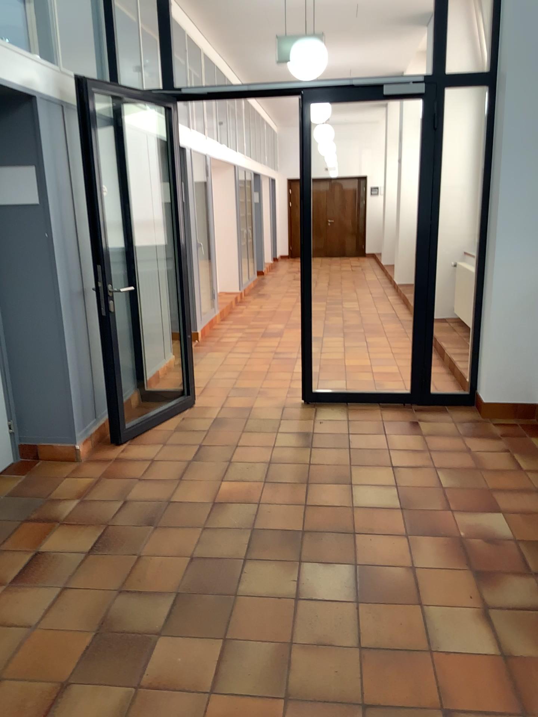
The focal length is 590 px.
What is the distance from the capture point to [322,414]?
4301mm

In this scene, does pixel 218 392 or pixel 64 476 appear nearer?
pixel 64 476

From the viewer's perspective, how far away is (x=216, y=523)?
2.92 metres

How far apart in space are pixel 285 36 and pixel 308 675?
4216 mm

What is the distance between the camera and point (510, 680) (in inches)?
76.8

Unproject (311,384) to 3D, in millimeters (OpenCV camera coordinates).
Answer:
(348, 267, 4777)

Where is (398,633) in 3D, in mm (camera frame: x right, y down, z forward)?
(476, 1034, 2170)

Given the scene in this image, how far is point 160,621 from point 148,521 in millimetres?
753

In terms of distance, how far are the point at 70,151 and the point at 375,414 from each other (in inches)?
105

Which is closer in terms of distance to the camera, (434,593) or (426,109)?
(434,593)

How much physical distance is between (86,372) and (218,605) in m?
1.96

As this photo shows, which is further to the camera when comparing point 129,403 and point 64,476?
point 129,403

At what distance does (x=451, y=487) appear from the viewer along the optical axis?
322 cm

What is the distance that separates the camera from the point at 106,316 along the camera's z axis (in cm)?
380

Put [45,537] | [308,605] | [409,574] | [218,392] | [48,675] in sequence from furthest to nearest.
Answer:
[218,392] > [45,537] > [409,574] > [308,605] > [48,675]

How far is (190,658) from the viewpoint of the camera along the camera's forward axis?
208 cm

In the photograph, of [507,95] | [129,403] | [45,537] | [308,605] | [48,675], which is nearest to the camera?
[48,675]

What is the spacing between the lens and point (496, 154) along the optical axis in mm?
3863

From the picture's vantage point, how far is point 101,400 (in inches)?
155

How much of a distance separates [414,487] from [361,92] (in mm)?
2661

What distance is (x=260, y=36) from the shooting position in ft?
14.9

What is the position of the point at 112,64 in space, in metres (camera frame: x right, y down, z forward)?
(-1.14, -2.10, 4.36)

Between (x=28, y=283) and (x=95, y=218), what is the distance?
563mm
